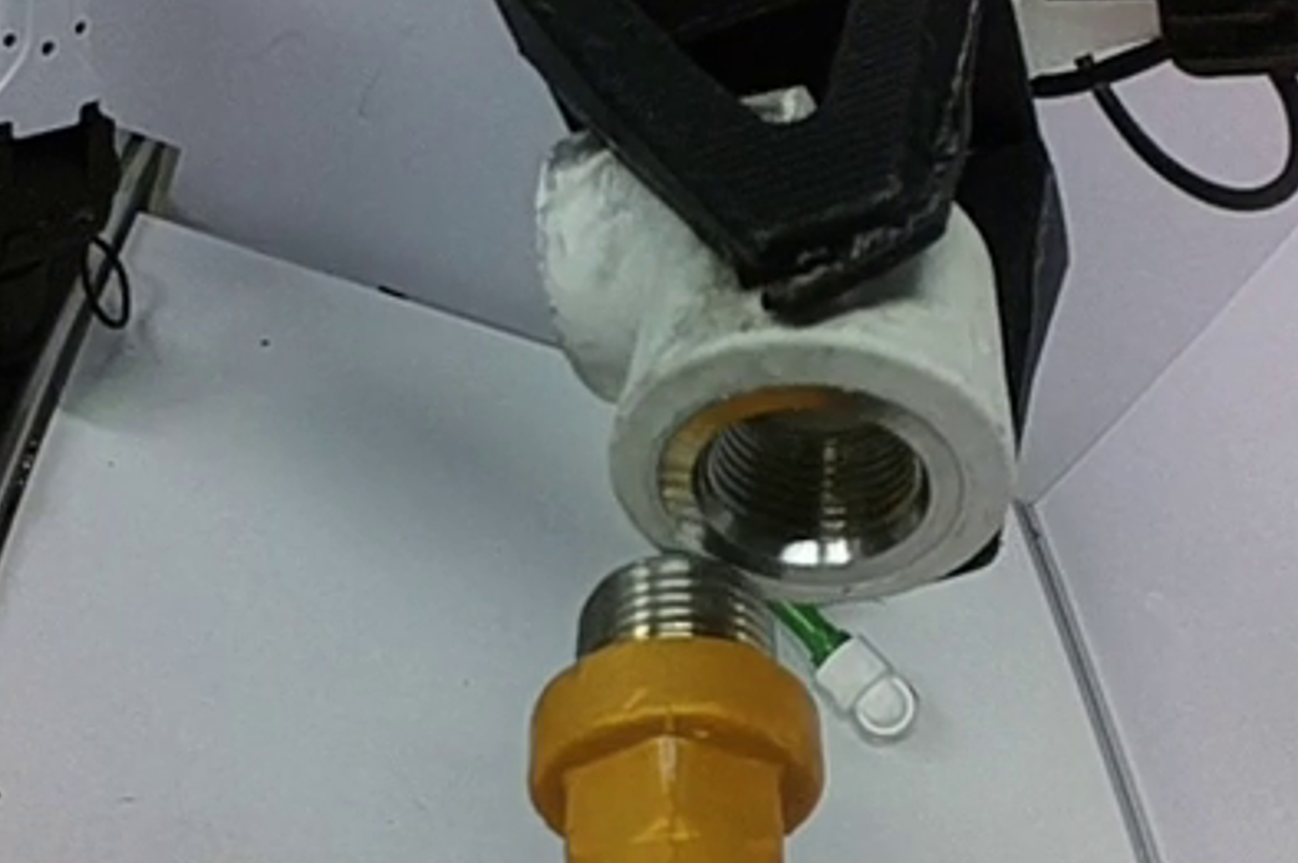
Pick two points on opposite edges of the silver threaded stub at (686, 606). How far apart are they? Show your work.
Physical size: about 1.6 cm
Endpoints: (583, 608), (765, 605)
Size in pixels = sqrt((765 - 583)^2 + (608 - 605)^2) = 182 px
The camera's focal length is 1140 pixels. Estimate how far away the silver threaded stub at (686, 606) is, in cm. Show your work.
Depth = focal length * physical size / size in pixels = 1140 * 1.6 / 182 = 10.0 cm
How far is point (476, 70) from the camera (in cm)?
64.7
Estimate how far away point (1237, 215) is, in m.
0.770
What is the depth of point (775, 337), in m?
0.091
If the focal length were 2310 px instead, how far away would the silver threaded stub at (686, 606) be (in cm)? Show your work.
Depth = focal length * physical size / size in pixels = 2310 * 1.6 / 182 = 20.3 cm
